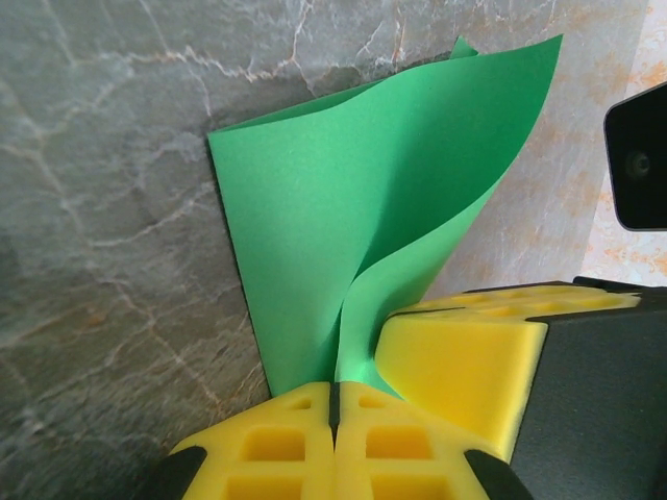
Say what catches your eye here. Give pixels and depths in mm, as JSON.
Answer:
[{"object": "paper plane", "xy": [354, 188], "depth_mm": 82}]

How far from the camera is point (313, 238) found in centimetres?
7.7

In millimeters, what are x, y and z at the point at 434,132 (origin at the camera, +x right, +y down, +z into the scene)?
(25, -28, 97)

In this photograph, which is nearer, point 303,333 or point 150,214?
point 150,214

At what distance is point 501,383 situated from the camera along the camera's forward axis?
0.086 meters

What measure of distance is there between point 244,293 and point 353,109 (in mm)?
39

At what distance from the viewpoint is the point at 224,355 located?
7.0 centimetres

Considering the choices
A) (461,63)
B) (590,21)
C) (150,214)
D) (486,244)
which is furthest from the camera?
(590,21)

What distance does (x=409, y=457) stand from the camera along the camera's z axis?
7.1cm

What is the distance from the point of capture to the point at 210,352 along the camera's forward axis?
0.220 feet

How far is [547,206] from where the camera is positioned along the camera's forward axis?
25.1cm

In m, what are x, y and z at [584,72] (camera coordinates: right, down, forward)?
(0.155, -0.108, 0.245)

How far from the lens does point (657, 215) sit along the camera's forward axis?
125 mm

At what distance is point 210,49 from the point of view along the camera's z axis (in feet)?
0.180

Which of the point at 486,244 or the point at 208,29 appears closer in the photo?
the point at 208,29

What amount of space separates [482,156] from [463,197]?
0.035ft

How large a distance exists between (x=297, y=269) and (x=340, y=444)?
30 millimetres

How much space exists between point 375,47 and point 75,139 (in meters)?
0.060
